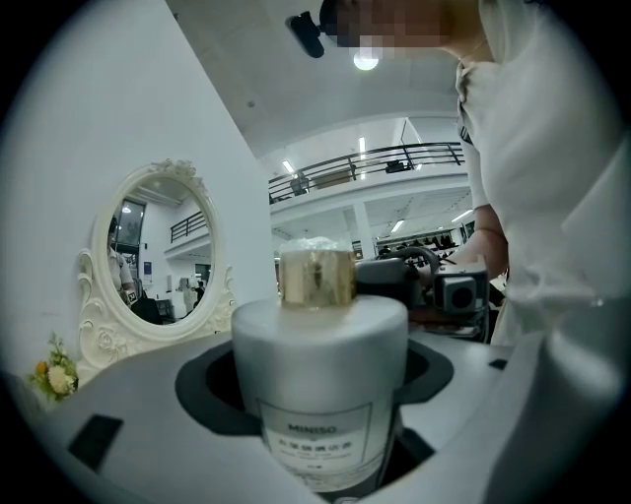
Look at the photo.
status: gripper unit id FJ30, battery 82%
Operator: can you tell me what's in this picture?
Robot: a frosted bottle with a gold top is held up close in a gripper, with an ornate mirror, some flowers, a person in light clothing and a railed upper level behind it.
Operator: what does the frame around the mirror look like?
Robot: it's a cream-white frame with ornate carved scrolls and a floral-looking crest on top.
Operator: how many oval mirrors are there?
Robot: there's one oval mirror.
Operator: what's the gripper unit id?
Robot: the gripper unit id is FJ30.
Operator: closest to cam between the surface at 252,147 and the gold cap seen at 317,278?
Robot: The gold cap seen at 317,278
